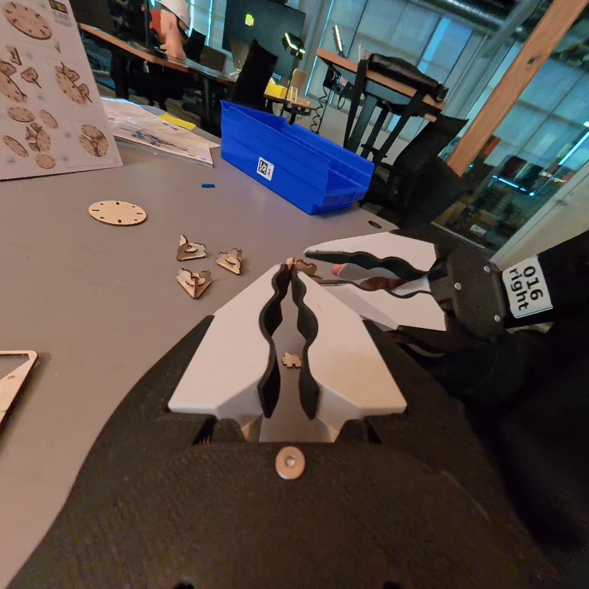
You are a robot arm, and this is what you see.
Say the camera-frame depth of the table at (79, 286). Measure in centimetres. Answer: 20 cm
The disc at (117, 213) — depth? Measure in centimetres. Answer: 28 cm
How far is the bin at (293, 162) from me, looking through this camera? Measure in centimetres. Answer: 45 cm
